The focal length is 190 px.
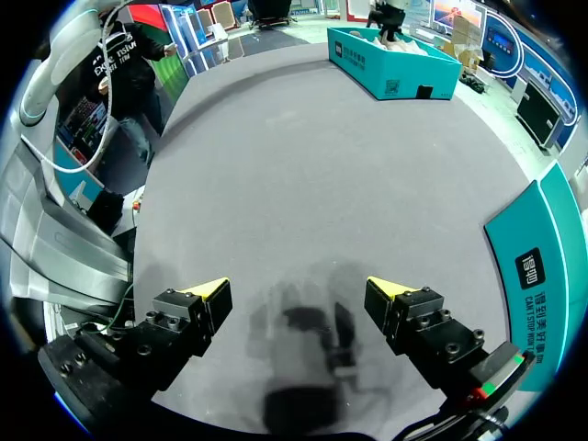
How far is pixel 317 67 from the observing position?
53.1cm

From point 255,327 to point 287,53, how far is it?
0.961 metres

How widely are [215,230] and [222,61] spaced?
5.189m

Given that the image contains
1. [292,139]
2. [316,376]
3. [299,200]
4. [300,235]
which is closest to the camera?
[316,376]

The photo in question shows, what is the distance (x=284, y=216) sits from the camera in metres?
0.278

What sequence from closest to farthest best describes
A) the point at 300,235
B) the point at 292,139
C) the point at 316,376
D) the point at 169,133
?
the point at 316,376
the point at 300,235
the point at 292,139
the point at 169,133

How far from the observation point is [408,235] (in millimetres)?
240

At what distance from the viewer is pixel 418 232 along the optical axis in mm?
239

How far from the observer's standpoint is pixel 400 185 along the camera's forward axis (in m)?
0.279

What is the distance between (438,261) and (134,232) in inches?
36.71

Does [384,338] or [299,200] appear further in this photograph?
[299,200]

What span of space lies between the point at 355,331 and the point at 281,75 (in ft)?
2.222

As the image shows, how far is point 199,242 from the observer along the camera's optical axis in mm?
274

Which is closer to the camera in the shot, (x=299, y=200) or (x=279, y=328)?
(x=279, y=328)

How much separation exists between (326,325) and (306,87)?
537 mm

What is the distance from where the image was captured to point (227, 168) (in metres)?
0.339

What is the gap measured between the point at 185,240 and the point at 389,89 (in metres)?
0.537

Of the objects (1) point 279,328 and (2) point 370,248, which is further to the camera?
(2) point 370,248

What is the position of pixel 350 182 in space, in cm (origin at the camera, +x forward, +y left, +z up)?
(29.2, -8.2, 4.4)

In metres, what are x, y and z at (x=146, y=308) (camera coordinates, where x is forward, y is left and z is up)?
(0.225, 0.257, -0.166)

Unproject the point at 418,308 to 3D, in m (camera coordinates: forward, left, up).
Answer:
(0.060, -0.049, -0.039)

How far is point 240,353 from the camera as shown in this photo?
0.192 metres

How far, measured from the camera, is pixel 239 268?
24.9 cm
